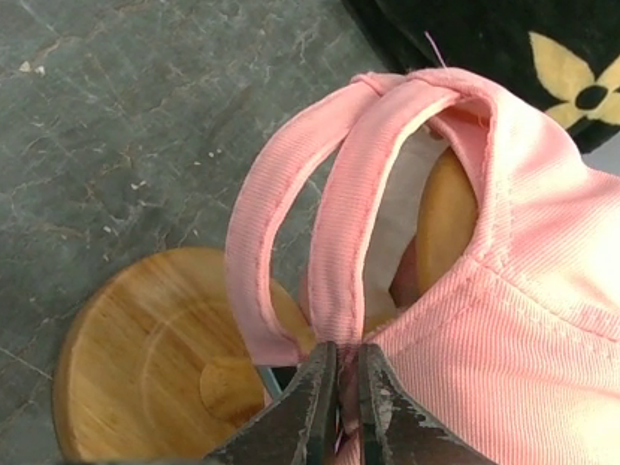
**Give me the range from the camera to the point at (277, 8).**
46.5 cm

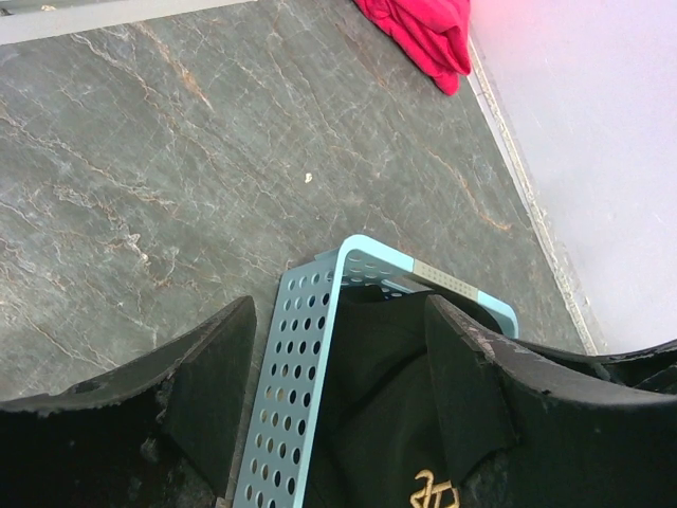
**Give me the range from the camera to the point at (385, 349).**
24.9 cm

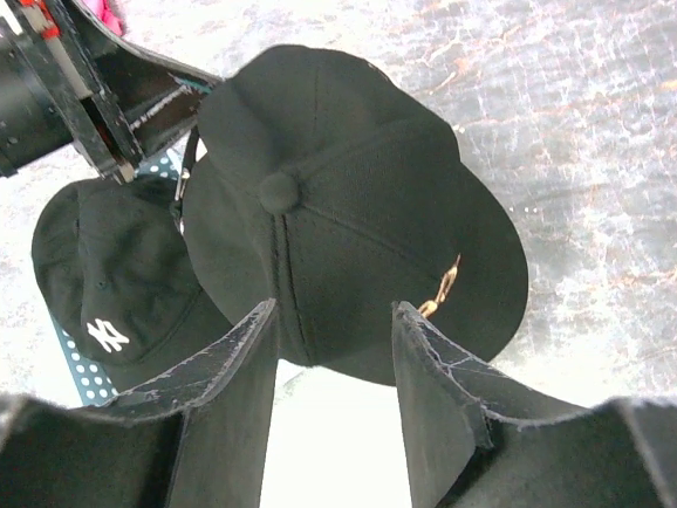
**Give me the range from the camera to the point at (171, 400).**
7.2 cm

